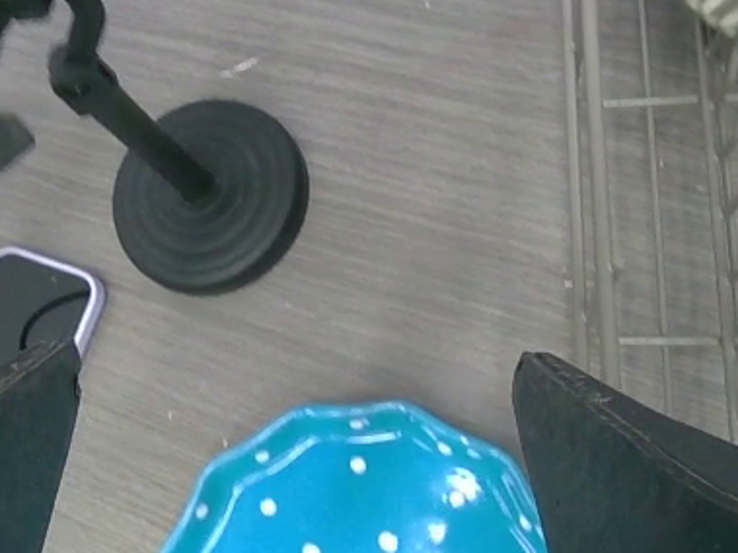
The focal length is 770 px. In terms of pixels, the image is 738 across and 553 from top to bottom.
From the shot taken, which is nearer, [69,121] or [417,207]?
[417,207]

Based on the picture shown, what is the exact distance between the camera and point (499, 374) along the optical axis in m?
0.372

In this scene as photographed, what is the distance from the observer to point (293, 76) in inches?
16.98

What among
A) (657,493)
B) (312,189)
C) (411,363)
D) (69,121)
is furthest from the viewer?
(69,121)

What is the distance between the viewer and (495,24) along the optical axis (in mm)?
417

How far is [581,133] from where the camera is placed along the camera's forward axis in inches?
15.51

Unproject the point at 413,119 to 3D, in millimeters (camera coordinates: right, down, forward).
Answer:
(23, -84, 412)

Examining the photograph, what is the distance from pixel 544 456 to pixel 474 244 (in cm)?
26.0

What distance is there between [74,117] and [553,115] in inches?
10.98

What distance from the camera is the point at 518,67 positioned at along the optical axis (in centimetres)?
40.8

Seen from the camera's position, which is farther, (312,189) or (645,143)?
(312,189)

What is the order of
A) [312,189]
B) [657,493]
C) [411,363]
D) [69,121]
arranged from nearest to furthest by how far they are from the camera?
[657,493], [411,363], [312,189], [69,121]

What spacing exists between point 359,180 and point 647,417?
31.1 centimetres

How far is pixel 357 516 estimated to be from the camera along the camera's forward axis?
14.05 inches

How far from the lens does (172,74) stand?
446mm

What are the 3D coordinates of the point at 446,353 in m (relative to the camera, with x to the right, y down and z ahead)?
(0.038, 0.038, 0.379)

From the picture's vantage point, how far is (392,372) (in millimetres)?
381

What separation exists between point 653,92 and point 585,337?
12.9cm

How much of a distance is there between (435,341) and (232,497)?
12.5cm

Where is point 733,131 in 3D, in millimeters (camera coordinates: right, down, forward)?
(175, -70, 380)

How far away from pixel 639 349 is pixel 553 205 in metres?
0.081

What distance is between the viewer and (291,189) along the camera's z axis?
15.57 inches
